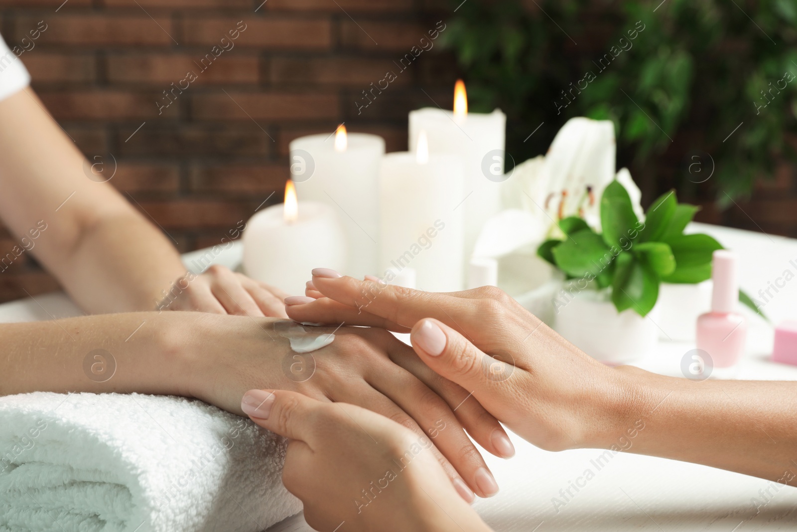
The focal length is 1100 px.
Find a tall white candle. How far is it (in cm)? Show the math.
Position in the image: (473, 155)
Edges: (458, 82), (468, 263)
Apparent size = sqrt((468 - 458)^2 + (263 - 82)^2) = 181 px
Physical size ≈ 12.6 cm
Depth = focal length * physical size / apparent size = 1100 * 12.6 / 181 = 76.6 cm
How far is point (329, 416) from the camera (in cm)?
53.3
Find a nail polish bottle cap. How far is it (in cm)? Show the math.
Position in the image: (725, 280)
Edges: (725, 250), (725, 312)
Apparent size = 312 - 250 = 62 px
Physical size ≈ 3.8 cm
Depth = focal length * physical size / apparent size = 1100 * 3.8 / 62 = 67.4 cm
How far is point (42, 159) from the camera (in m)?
0.827
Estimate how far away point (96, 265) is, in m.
0.775
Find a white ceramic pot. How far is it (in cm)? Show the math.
Position in the image: (605, 327)
Edges: (555, 309), (654, 344)
Apparent size = sqrt((654 - 555)^2 + (344 - 309)^2) = 105 px
Physical size ≈ 6.6 cm
Depth = focal length * physical size / apparent size = 1100 * 6.6 / 105 = 69.1 cm
